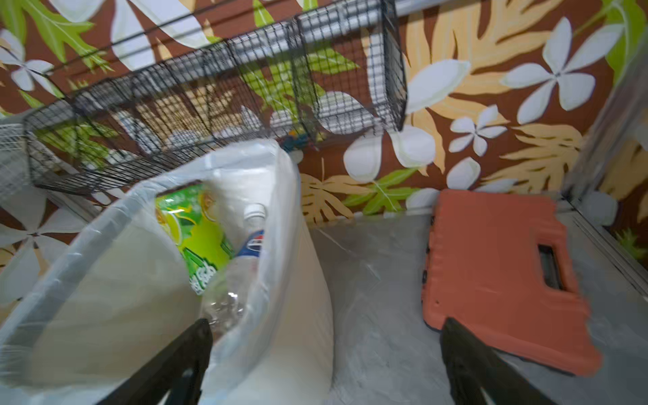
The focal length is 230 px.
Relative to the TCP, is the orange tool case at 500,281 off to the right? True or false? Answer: true
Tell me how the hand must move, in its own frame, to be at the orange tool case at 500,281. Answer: 26.3 cm right; 16.3 cm down; 19.2 cm forward
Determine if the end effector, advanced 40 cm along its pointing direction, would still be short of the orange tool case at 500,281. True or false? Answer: false
